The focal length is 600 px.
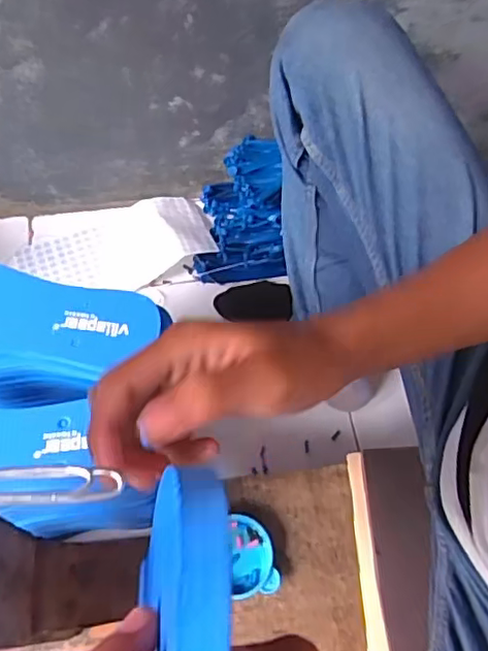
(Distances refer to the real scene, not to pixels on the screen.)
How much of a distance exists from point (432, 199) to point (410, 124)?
0.203 feet

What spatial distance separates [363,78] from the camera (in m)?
0.437

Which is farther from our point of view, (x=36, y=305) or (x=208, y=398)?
(x=36, y=305)

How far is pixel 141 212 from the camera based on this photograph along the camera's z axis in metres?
0.847

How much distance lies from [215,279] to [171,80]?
0.881 ft

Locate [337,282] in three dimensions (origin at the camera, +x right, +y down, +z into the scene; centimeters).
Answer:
(9.5, -4.7, 61.5)

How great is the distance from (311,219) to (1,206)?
1.622 ft

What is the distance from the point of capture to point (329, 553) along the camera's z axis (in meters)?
0.625

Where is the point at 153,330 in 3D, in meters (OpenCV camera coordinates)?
(-0.077, 0.002, 0.512)

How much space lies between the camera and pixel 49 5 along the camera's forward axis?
0.561 meters

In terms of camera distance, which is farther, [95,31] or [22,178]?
[22,178]

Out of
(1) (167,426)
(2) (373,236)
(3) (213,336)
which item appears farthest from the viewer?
(2) (373,236)

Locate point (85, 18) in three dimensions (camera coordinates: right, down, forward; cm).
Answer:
(-16.2, -31.3, 57.9)

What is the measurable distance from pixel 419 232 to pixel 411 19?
305mm

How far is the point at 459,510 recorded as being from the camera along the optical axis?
452 millimetres

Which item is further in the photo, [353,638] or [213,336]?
[353,638]

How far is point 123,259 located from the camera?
825mm

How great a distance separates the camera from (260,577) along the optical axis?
605 millimetres

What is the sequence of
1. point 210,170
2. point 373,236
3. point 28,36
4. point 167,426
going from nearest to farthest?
point 167,426 < point 373,236 < point 28,36 < point 210,170

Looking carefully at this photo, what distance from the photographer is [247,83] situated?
0.681 metres

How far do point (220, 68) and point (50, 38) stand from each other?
0.608ft

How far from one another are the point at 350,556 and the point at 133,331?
31.5 cm

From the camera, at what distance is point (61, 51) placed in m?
0.610
